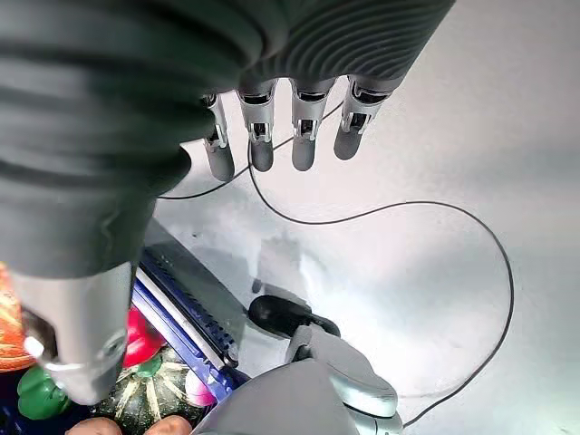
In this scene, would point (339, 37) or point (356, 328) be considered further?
point (356, 328)

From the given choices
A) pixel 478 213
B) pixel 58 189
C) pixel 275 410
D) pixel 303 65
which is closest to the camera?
pixel 58 189

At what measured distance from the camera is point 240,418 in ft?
0.468

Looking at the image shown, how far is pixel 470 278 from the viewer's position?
0.568 metres

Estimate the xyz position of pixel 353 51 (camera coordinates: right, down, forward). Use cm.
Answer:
(2.0, -4.6, 7.5)

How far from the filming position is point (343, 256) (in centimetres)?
59.7

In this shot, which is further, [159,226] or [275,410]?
[159,226]

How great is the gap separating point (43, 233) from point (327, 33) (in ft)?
0.233

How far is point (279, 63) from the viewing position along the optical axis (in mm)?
74

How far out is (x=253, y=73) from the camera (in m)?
0.077

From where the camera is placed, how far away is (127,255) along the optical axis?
6.0cm

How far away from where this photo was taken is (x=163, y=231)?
2.092ft

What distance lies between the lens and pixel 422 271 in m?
0.579

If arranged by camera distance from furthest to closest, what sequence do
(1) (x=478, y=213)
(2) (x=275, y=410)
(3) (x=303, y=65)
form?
(1) (x=478, y=213), (2) (x=275, y=410), (3) (x=303, y=65)

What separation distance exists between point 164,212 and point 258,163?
0.505 metres

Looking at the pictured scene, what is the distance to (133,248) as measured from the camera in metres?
0.062

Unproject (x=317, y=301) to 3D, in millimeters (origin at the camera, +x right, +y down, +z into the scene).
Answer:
(87, 153, 601)

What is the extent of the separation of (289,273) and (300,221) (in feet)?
0.373

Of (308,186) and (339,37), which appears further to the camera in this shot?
(308,186)

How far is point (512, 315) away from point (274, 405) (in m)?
0.622

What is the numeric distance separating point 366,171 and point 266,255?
0.896 feet

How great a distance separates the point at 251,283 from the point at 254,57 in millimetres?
579

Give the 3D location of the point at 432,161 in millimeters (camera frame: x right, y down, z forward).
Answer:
(315, -136, 577)
